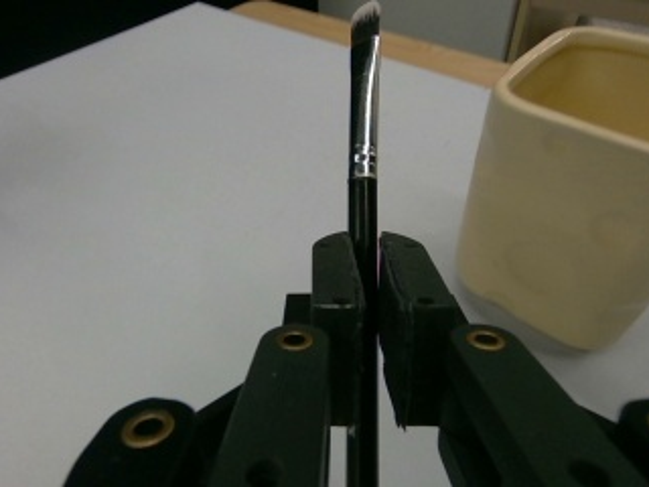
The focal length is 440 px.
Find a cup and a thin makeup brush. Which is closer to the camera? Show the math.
Cup: pixel (617, 161), depth ≈ 13.2 cm
Thin makeup brush: pixel (362, 447), depth ≈ 8.1 cm
Compare the depths: 8.1 < 13.2
Closer to the camera: thin makeup brush
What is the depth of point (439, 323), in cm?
7.3
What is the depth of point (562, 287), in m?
0.171
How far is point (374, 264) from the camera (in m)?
0.091
